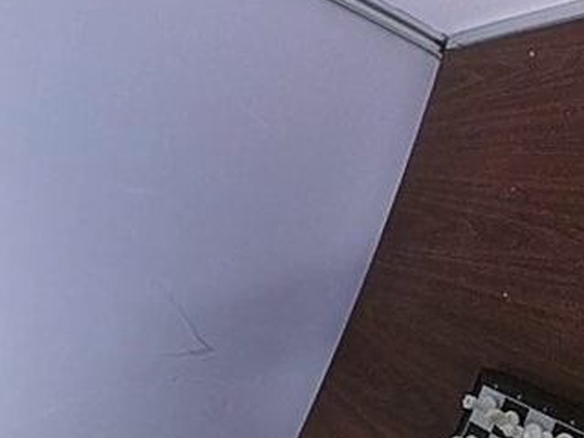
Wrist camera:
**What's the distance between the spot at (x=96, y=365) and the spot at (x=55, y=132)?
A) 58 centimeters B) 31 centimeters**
B

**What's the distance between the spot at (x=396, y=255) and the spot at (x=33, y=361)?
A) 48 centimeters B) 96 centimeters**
A

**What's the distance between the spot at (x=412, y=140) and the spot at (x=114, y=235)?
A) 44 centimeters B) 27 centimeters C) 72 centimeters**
A

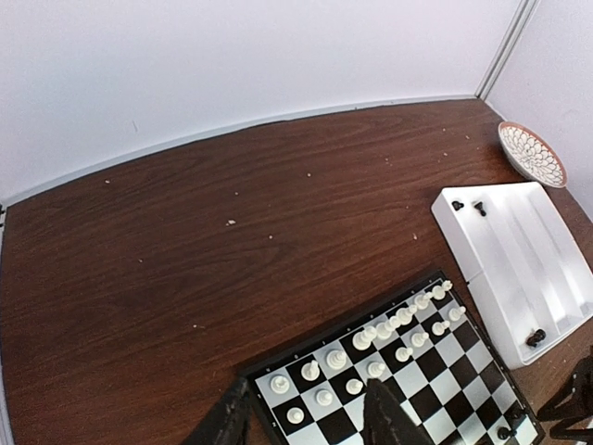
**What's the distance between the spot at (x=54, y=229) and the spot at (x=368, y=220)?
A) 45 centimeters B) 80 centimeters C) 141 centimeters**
A

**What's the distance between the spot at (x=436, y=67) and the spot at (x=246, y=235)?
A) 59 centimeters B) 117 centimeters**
A

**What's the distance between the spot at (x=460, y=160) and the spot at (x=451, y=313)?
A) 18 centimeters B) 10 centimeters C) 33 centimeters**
C

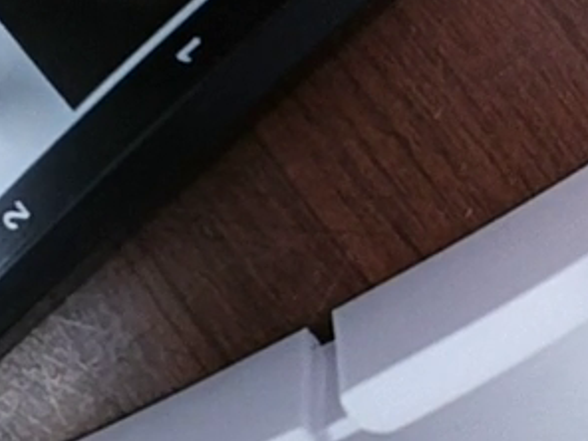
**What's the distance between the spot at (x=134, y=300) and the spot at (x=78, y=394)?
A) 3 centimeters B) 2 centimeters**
B

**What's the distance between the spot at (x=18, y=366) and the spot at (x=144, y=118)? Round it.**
5 centimeters

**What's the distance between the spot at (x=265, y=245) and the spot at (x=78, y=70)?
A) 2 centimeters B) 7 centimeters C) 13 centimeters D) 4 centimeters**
D

